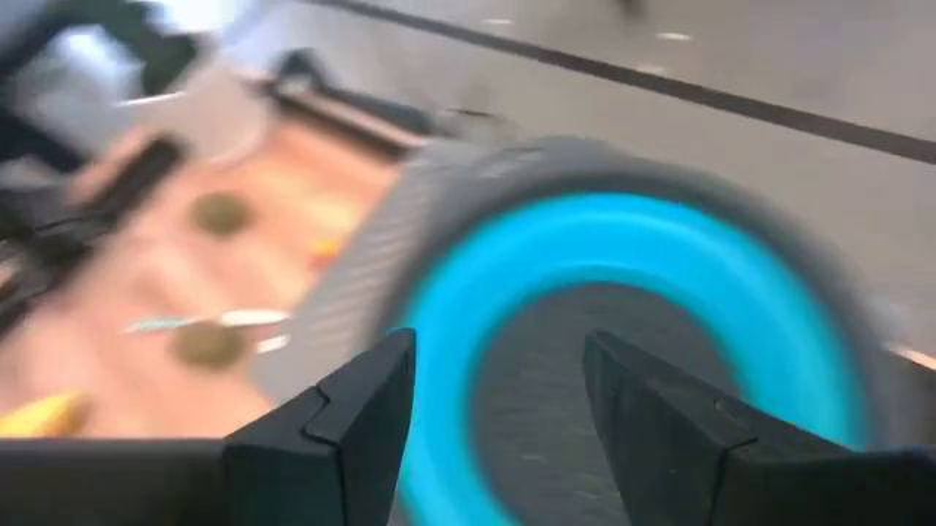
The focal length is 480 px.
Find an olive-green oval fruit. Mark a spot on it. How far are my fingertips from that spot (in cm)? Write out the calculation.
Where the fingertips would meet: pixel (510, 346), depth ≈ 10.9 cm
Olive-green oval fruit: pixel (209, 344), depth ≈ 52.2 cm
Ahead = object depth - fingertip depth = 52.2 - 10.9 = 41.3 cm
Right of the fingertips ≈ -29.3 cm
Down from the fingertips ≈ 6.9 cm
Distance = √(ahead² + right² + down²) = √(41.3² + (-29.3)² + 6.9²) = 51.1 cm
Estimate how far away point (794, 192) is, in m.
1.295
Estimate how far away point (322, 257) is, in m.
0.553
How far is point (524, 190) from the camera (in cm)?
23.1
